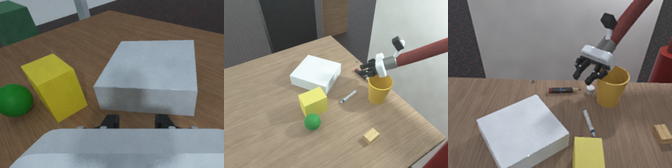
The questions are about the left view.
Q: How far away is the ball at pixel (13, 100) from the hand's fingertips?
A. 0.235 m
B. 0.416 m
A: A
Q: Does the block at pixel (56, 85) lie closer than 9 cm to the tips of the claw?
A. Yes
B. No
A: B
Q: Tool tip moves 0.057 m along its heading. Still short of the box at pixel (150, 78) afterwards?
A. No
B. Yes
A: B
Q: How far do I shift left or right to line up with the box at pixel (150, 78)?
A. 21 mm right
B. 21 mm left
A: A
